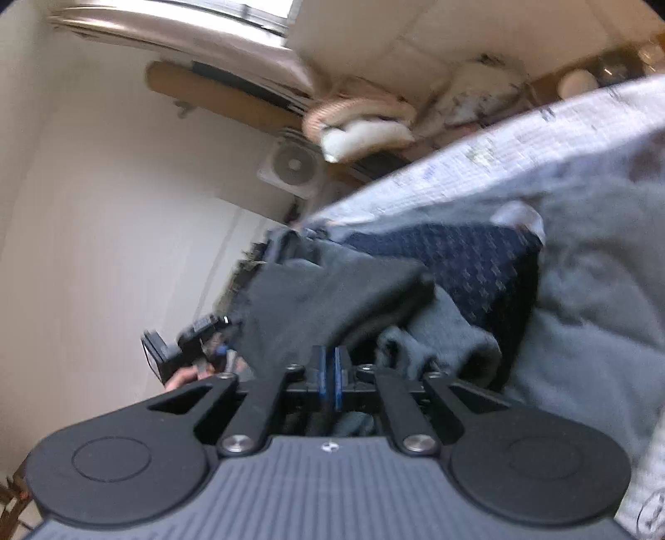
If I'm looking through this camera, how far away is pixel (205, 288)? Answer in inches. Roughly 64.6 inches.
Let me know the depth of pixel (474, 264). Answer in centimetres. It's about 19.3 centimetres away.
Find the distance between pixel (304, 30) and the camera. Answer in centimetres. It's roughly 90.0 centimetres from the lens.
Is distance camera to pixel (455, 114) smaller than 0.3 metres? no
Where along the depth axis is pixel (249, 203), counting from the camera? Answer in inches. Roughly 66.2 inches from the viewpoint.
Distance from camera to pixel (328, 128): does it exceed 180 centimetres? no
